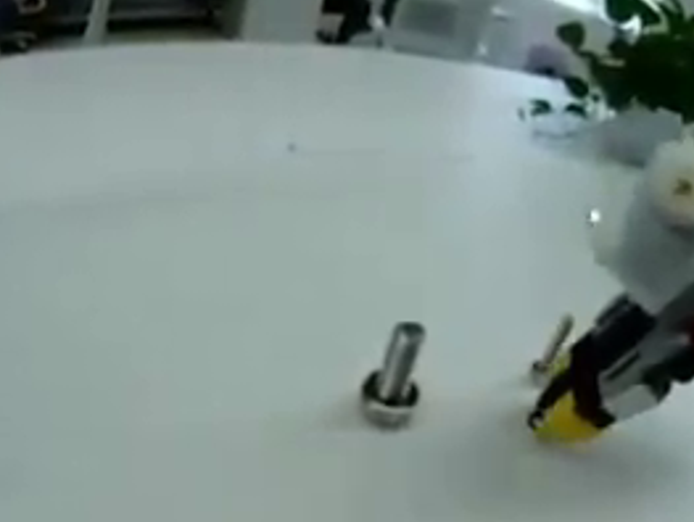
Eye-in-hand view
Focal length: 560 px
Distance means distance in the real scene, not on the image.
range point x=352, y=512 to point x=17, y=170	20.5 in
range point x=529, y=433 to point x=352, y=412	4.8 in
range point x=278, y=320 to point x=196, y=25	187.2 in
